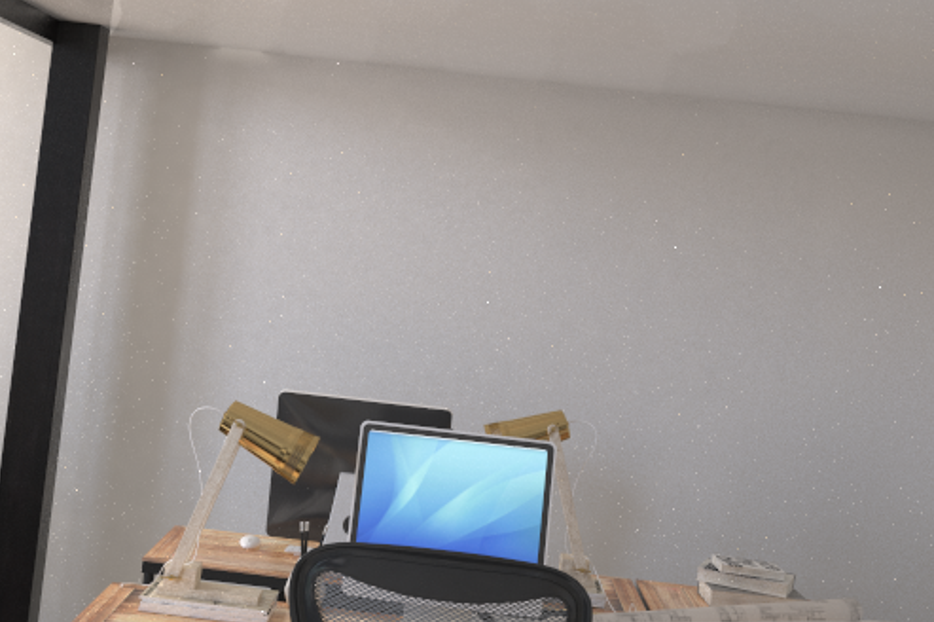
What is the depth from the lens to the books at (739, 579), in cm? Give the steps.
Opposite edges: (698, 571), (794, 581)
Actual size across the view: about 27.9 cm
Apparent size = sqrt((794 - 698)^2 + (581 - 571)^2) = 97 px
Focal length: about 1680 px
Distance = focal length * actual size / apparent size = 1680 * 27.9 / 97 = 483.2 cm
